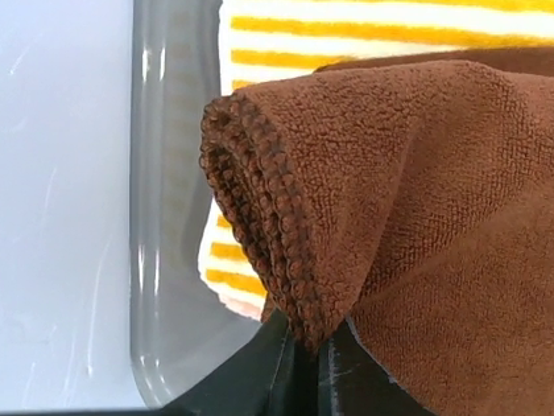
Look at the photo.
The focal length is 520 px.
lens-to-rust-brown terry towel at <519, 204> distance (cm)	14.5
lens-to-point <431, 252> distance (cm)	14.3
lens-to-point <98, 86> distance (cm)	26.0
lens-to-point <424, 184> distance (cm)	13.6
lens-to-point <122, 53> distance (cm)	26.6
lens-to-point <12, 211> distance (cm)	23.7
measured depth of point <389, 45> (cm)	22.4
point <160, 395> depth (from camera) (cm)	30.9
